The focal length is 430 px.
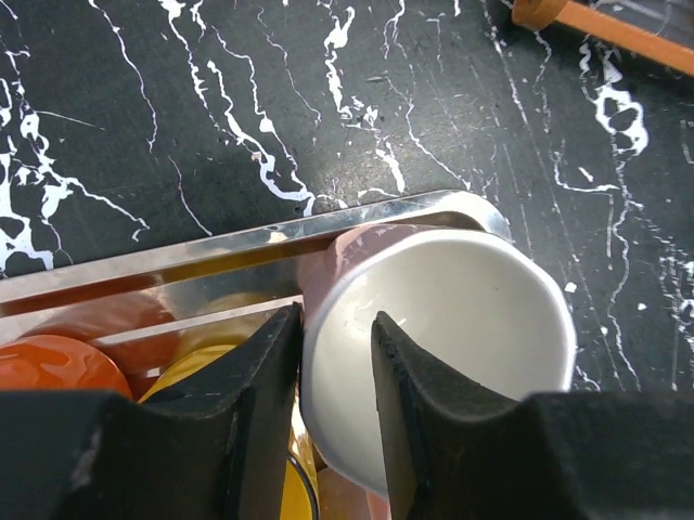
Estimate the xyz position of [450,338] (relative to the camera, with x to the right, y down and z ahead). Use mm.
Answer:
(42, 29, 160)

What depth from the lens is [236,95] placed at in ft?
0.69

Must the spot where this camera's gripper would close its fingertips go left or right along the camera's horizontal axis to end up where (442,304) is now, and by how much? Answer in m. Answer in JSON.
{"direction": "right", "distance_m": 0.041}

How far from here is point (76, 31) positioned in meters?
0.20

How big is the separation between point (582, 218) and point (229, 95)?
0.20 meters

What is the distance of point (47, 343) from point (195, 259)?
80 millimetres

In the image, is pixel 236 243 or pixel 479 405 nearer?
pixel 479 405

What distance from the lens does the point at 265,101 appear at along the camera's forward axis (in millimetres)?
211

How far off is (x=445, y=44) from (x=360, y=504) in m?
0.26

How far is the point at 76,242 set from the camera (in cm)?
21.3

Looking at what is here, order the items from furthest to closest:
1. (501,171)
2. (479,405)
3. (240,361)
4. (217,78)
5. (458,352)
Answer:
(501,171) > (217,78) > (458,352) > (240,361) > (479,405)

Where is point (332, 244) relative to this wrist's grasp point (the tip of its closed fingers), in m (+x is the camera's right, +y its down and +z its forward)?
(-0.002, -0.028, 0.070)

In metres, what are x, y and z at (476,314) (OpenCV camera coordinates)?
(0.048, 0.018, 0.149)

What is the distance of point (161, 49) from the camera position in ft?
0.67

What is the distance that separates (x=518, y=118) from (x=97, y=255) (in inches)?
9.11

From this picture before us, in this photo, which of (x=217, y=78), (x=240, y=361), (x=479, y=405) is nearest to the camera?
(x=479, y=405)

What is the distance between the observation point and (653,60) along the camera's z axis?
0.675ft

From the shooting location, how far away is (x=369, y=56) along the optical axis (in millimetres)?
213

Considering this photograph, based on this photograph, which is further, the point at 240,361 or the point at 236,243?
the point at 236,243

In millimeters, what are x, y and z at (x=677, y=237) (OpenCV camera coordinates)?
(199, -15, 247)

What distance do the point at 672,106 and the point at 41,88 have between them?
1.079ft

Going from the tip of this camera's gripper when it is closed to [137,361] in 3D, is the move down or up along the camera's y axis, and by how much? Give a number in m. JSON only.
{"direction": "down", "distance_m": 0.034}

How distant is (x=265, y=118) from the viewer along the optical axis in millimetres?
213

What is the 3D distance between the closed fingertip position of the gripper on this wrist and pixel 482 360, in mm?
54

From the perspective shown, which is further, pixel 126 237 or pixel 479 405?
pixel 126 237

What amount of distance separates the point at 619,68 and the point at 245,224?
0.713 ft

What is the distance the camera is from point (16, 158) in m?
0.20
